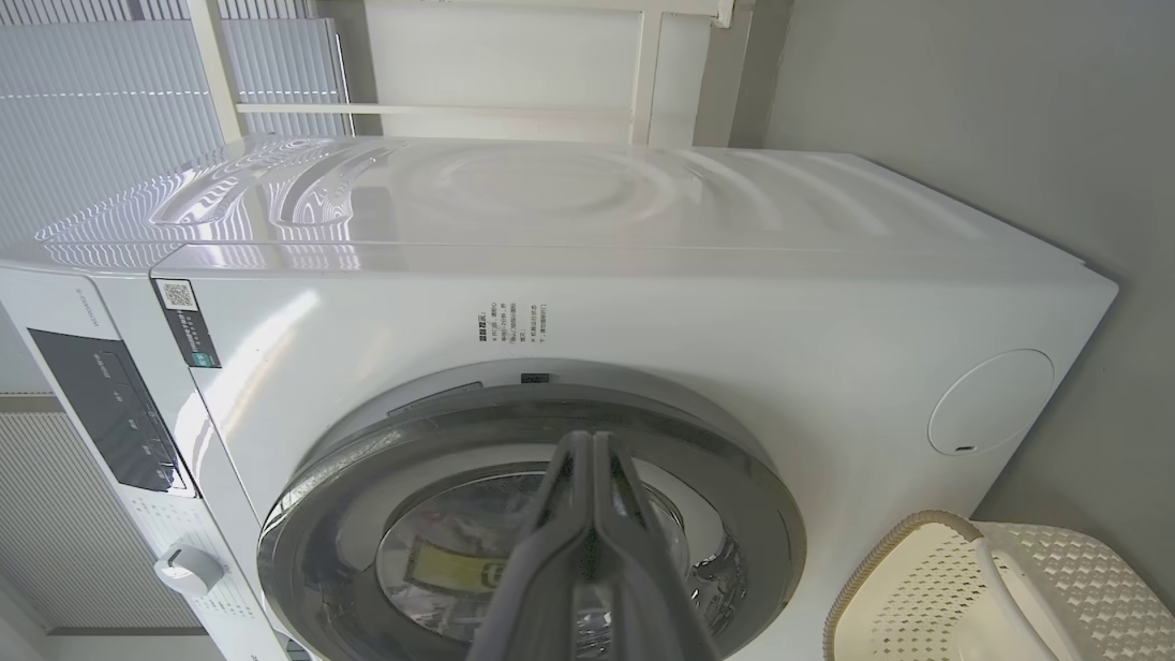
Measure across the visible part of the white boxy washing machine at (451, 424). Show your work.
Real span ≈ 75.1 cm
Opposite edges: (76, 424), (1030, 424)
Span in the image = 1030 − 76 = 954 px
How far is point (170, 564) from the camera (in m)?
0.42
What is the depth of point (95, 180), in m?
1.01
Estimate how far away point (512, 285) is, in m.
0.33
